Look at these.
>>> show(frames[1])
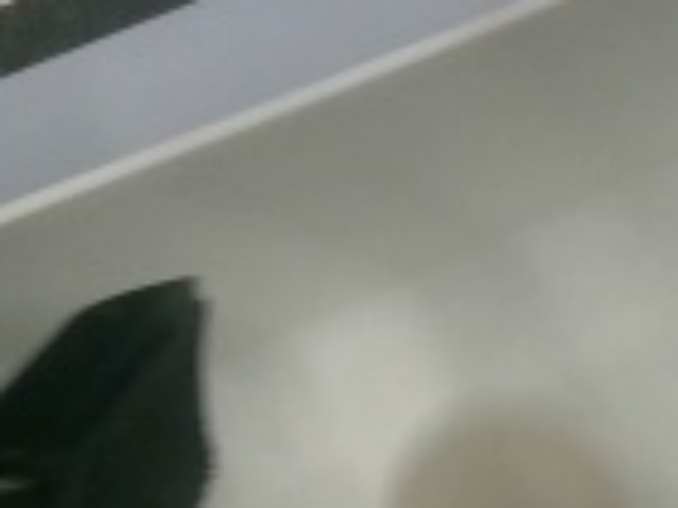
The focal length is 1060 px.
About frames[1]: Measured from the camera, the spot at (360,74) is 170 mm away.
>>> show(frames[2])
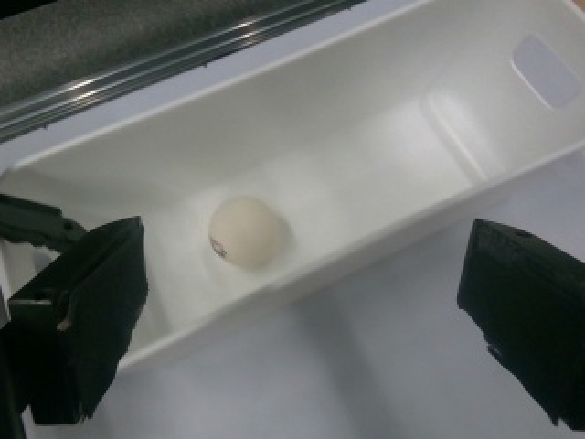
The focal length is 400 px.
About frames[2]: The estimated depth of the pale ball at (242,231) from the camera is 250 mm.
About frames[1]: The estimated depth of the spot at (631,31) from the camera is 191 mm.
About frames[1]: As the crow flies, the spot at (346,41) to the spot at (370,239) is 84 mm.
